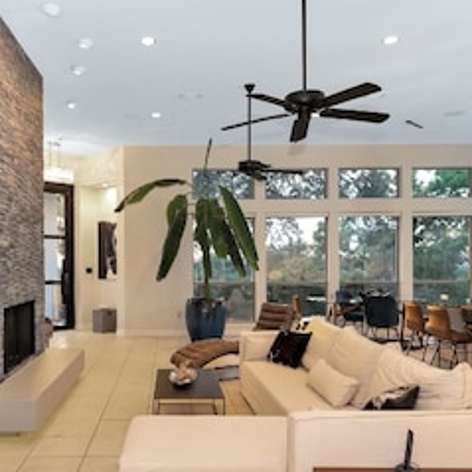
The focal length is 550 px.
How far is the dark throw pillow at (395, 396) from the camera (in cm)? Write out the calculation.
Edges: (365, 403), (417, 402)
True span ≈ 26.8 cm
Span in the image = √((417 - 365)² + (403 - 402)²) = 52 px
Distance from the camera = focal length × true span / span in the image = 550 × 26.8 / 52 = 283.5 cm
